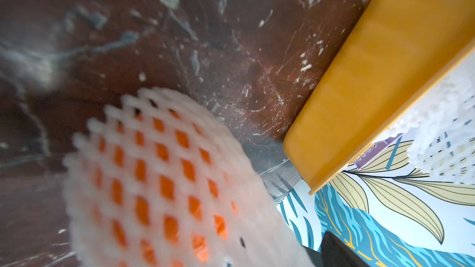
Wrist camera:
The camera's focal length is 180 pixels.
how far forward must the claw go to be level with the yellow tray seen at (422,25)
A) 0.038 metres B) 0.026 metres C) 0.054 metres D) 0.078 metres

C) 0.054 metres

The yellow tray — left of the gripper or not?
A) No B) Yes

A) No

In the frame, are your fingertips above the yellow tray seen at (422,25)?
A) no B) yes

A) no

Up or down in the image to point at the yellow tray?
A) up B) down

A) up

